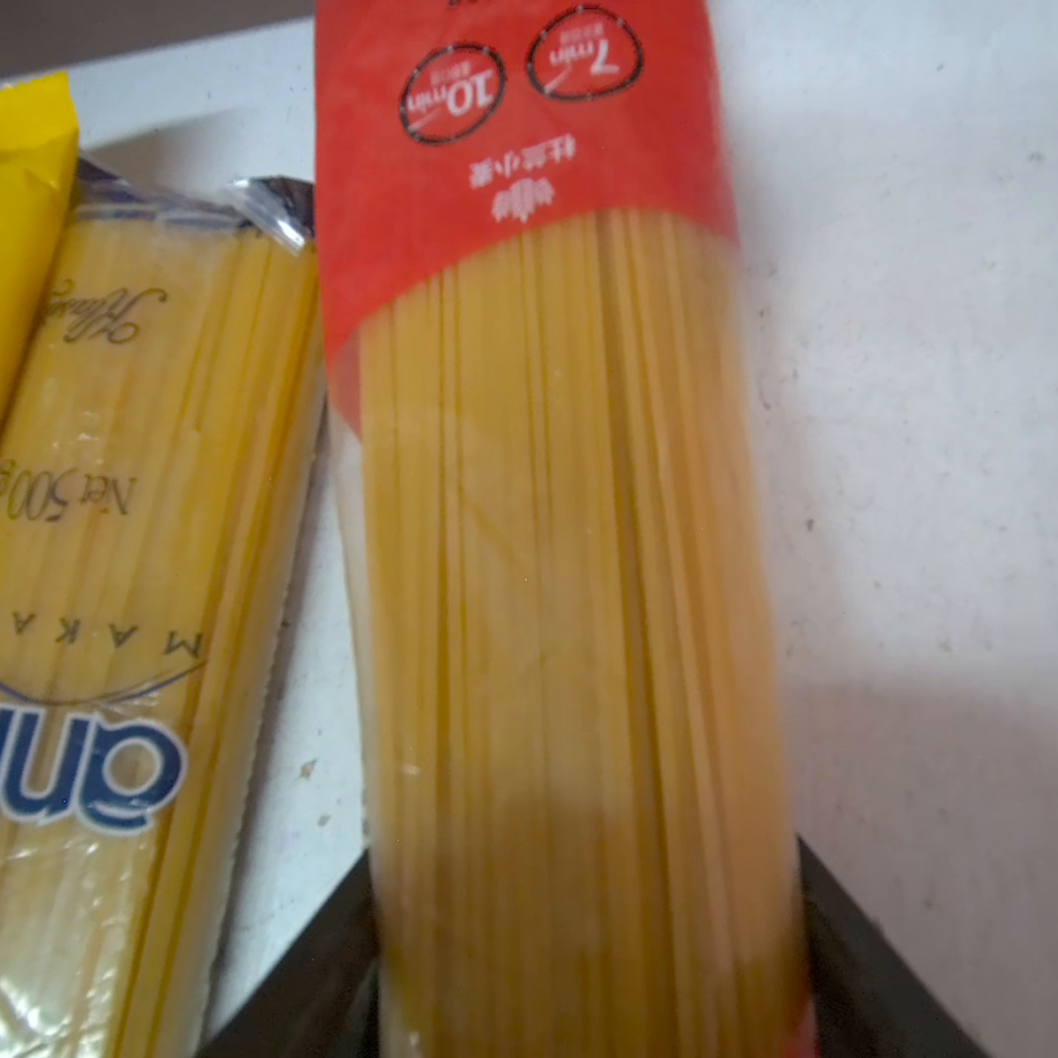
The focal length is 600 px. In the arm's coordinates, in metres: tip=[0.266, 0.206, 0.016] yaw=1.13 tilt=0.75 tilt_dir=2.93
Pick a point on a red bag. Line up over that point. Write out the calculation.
Red bag: at (550, 454)
Going straight down, the gripper lands at: (585, 866)
Gap right in the picture ≈ 0.001 m
Gap up in the picture ≈ 0.055 m
Picture right, in the arm's axes = (cos(yaw), sin(yaw)) = (cos(1.13), sin(1.13)) = (0.427, 0.904)
Picture up, in the arm's axes = (-sin(yaw), cos(yaw)) = (-0.904, 0.427)
Move = gap right · picture right + gap up · picture up = 0.001 · (0.427, 0.904) + 0.055 · (-0.904, 0.427) = (-0.049, 0.024) m
Goal = tip + move = (0.266, 0.206) + (-0.049, 0.024) = (0.217, 0.230) m
Length of the move = √((-0.049)² + 0.024²) = 0.055 m
Lined up before moving (within 0.02 m)? 0.055 ≥ 0.02, so no
